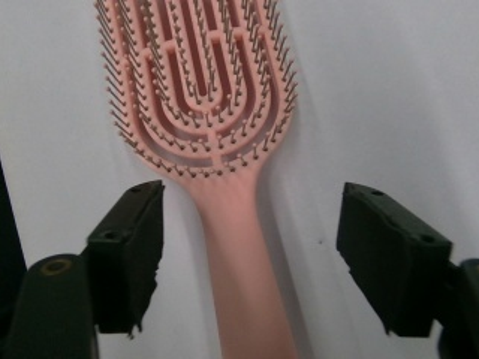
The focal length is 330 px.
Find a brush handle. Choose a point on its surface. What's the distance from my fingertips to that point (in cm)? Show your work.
Where the fingertips would meet: pixel (245, 198), depth ~ 11.2 cm
Brush handle: pixel (253, 328), depth ~ 11.1 cm
Ahead = object depth - fingertip depth = 11.1 - 11.2 = -0.1 cm
Right of the fingertips ~ 0.3 cm
Down from the fingertips ~ 4.4 cm
Straight-line distance = sqrt(ahead**2 + right**2 + down**2) = sqrt((-0.1)**2 + 0.3**2 + 4.4**2) = 4.4 cm
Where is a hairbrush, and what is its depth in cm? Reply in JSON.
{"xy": [201, 74], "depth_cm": 12.8}
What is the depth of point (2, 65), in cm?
14.7
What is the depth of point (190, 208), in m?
0.14
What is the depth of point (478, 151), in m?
0.13
